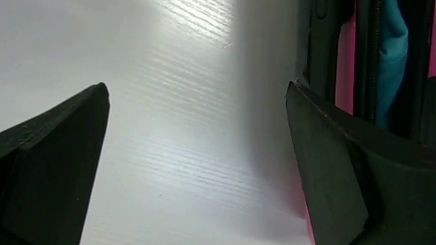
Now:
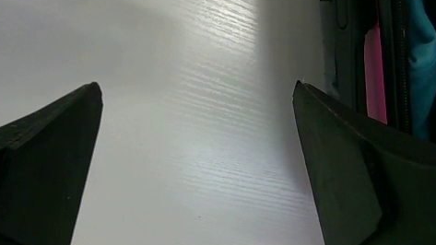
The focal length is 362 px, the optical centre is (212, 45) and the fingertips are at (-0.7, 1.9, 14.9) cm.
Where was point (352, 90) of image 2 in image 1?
[323, 79]
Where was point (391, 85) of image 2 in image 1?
[361, 74]
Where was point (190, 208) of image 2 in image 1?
[151, 186]
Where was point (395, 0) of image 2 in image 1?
out of view
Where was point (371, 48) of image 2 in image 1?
[345, 39]
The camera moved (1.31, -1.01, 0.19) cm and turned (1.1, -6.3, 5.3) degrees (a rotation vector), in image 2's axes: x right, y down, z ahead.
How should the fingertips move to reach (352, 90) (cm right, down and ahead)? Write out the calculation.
Same point in image 1: (323, 79)
Lens distortion: small
With the camera's turn undone = (323, 79) rotated by (-1.1, 6.3, -5.3) degrees = (372, 75)
Shift in x = 372 − 352 = 20 px
Pixels from centre = 372 − 212 = 160 px
Depth = (focal length × move right − pixels from centre × move ahead) ÷ shift = (362 × 1.31 − 160 × 0.19) ÷ 20 = (474.22 − 30.4) ÷ 20 = 443.82 ÷ 20 = 22.2 cm
Right of the camera = (x − centre x) × depth ÷ focal length = (352 − 212) × 22.2 ÷ 362 = 8.6 cm
Down from the camera = (y − centre y) × depth ÷ focal length = (90 − 45) × 22.2 ÷ 362 = 2.8 cm
From the fingertips = (right, down, depth) − fingertips = (8.6, 2.8, 22.2) − (-0.7, 1.9, 14.9) = (9.3, 0.9, 7.3) cm
Would the fingertips close on that exact spot? no
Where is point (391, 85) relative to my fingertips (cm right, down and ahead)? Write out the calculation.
Same point in image 1: (361, 74)
Lens distortion: small
With the camera's turn undone = (361, 74) rotated by (-1.1, 6.3, -5.3) degrees = (413, 66)
Shift in x = 413 − 391 = 22 px
Pixels from centre = 413 − 212 = 201 px
Depth = (focal length × move right − pixels from centre × move ahead) ÷ shift = (362 × 1.31 − 201 × 0.19) ÷ 22 = (474.22 − 38.19) ÷ 22 = 436.03 ÷ 22 = 19.8 cm
Right of the camera = (x − centre x) × depth ÷ focal length = (391 − 212) × 19.8 ÷ 362 = 9.8 cm
Down from the camera = (y − centre y) × depth ÷ focal length = (85 − 45) × 19.8 ÷ 362 = 2.2 cm
From the fingertips = (right, down, depth) − fingertips = (9.8, 2.2, 19.8) − (-0.7, 1.9, 14.9) = (10.5, 0.3, 4.9) cm
Would the fingertips close on that exact spot? no
